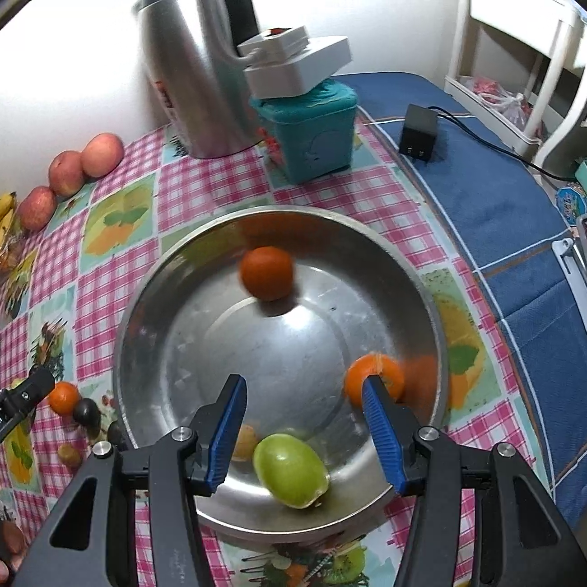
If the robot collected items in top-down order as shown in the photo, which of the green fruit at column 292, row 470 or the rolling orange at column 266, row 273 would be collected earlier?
the rolling orange

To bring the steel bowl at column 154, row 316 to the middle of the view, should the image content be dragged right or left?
right

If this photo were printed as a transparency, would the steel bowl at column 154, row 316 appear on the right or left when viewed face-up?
left

